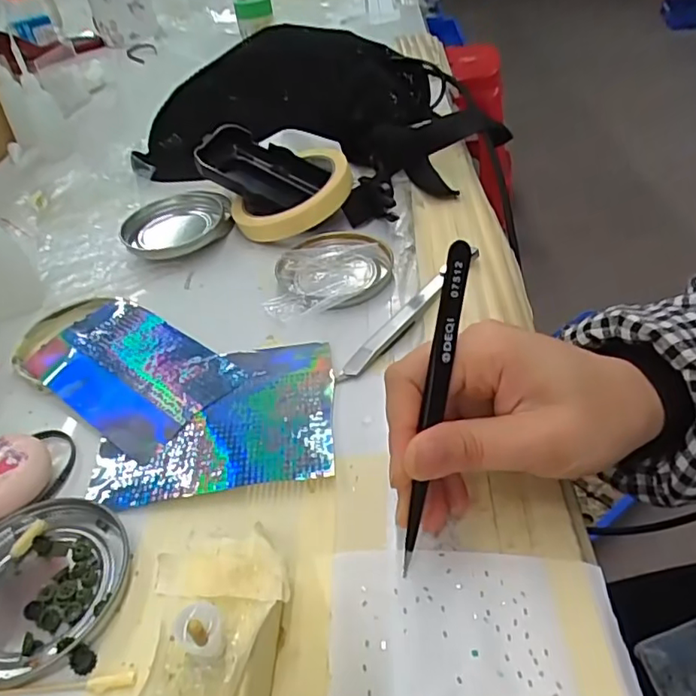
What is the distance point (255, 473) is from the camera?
27.6 centimetres

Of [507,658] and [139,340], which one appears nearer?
[507,658]

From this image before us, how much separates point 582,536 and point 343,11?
3.825ft

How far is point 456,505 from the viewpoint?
0.249m

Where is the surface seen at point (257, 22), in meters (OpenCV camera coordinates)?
(-0.115, -0.414, 0.745)

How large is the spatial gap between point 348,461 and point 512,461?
0.085 metres

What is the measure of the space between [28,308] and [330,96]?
1.035ft

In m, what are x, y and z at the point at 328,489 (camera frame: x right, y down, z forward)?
(-0.009, 0.066, 0.272)

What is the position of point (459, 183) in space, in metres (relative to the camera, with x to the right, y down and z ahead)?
(0.092, -0.136, 0.480)

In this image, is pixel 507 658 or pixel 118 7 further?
pixel 118 7

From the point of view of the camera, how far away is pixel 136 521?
0.884ft

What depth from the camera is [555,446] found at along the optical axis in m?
0.226

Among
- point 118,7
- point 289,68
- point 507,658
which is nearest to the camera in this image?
point 507,658

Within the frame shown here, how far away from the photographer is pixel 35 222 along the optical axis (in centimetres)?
50.2

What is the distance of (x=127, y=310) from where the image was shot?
379 millimetres

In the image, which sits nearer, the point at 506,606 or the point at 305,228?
the point at 506,606

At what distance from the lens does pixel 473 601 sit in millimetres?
227

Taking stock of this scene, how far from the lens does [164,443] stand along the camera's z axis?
0.301 meters

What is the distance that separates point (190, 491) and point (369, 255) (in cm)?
20.8

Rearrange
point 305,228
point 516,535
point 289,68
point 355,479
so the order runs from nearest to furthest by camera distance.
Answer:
point 516,535 < point 355,479 < point 305,228 < point 289,68

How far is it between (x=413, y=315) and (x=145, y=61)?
0.816 meters

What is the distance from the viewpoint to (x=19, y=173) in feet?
2.192

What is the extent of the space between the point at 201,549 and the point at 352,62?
444 millimetres
